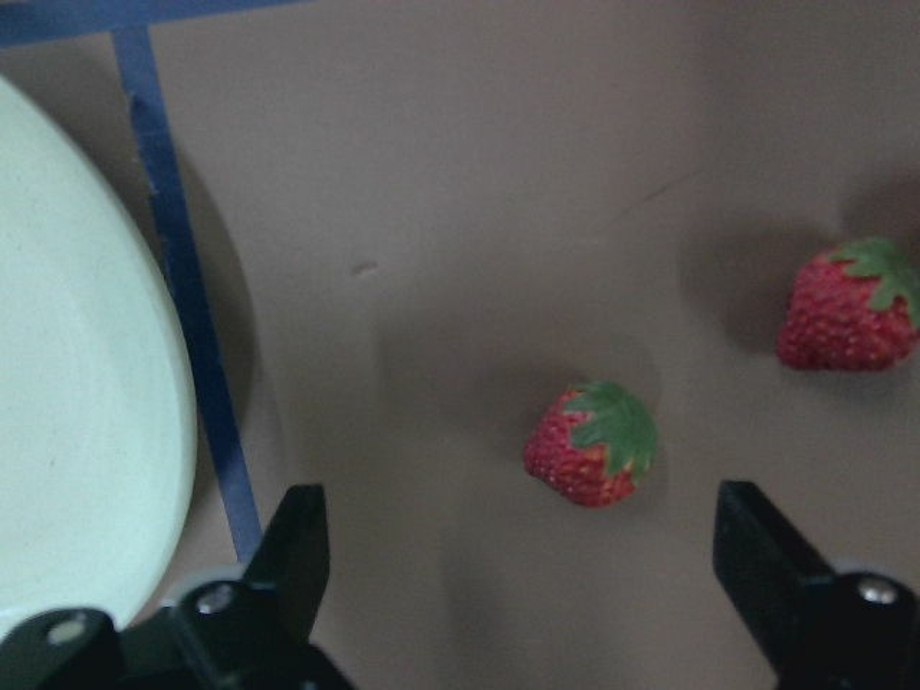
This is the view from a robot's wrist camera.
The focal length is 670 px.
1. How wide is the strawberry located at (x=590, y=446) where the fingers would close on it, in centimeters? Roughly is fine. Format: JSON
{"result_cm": 3}
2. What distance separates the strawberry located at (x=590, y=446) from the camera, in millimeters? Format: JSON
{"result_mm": 170}
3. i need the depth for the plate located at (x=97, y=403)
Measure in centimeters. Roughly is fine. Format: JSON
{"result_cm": 19}
